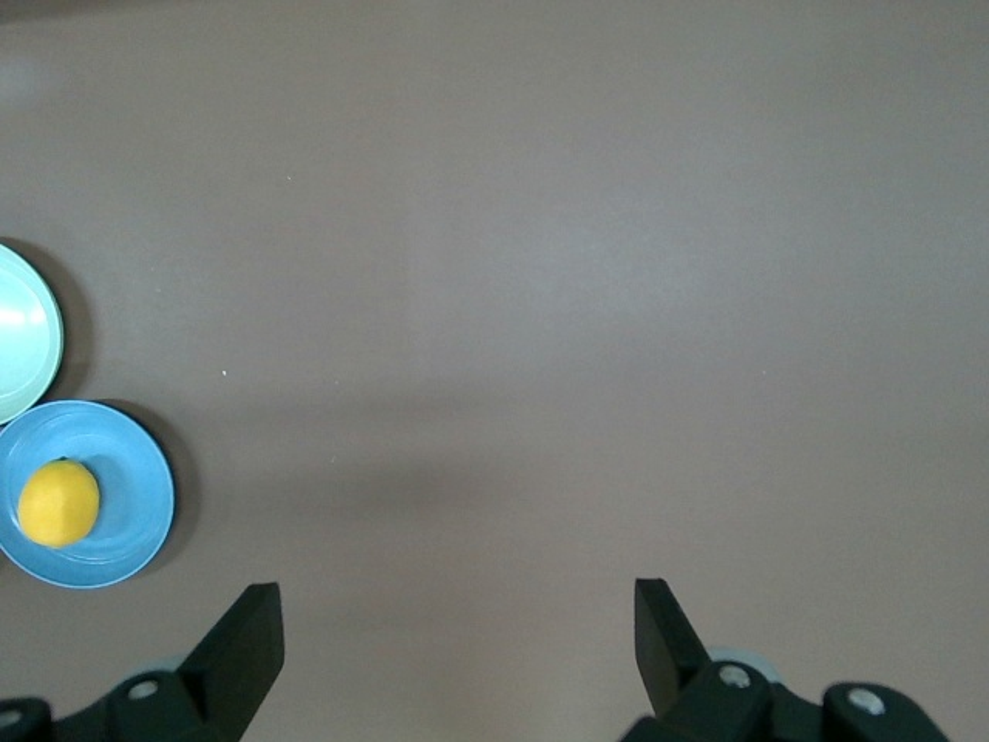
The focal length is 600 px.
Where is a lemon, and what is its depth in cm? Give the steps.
Pixel: (59, 498)
Edges: (58, 459), (58, 546)
Size in pixels = 546 - 459 = 87 px
Real size ≈ 8.5 cm
Depth = focal length · real size / size in pixels = 600 · 8.5 / 87 = 58.6 cm
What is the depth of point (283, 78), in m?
0.595
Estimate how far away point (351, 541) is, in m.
0.637
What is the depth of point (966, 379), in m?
0.614
